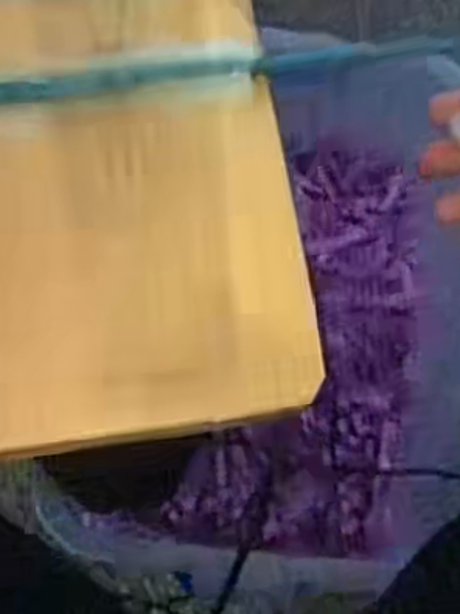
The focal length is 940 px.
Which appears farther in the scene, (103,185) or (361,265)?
(361,265)

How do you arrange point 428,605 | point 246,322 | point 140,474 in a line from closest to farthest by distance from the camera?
point 246,322, point 428,605, point 140,474

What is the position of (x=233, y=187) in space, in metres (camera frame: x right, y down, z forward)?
(0.001, -0.039, 0.305)

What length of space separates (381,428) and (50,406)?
2.019 feet

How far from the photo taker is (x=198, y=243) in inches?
11.77

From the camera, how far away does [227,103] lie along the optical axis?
1.016 ft

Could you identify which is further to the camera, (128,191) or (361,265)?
(361,265)

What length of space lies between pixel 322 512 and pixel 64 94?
1.995ft

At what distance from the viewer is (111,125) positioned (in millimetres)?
305

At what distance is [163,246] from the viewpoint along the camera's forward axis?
0.979ft

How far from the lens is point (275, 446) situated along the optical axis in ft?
2.733

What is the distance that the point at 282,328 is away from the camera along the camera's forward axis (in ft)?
0.956

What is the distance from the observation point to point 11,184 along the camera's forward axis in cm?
29.5

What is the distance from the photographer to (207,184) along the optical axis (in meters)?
0.305

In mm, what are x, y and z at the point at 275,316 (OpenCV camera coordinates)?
(14, 3, 292)

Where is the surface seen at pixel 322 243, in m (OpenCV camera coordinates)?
(0.082, -0.057, 0.846)

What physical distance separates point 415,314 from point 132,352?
617 millimetres

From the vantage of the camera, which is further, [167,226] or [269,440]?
[269,440]

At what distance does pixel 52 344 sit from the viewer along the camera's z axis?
0.284m

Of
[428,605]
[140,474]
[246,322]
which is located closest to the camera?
[246,322]

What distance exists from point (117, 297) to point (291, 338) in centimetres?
5.5

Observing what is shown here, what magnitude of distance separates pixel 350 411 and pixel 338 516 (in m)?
0.096

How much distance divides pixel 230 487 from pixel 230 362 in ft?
1.844
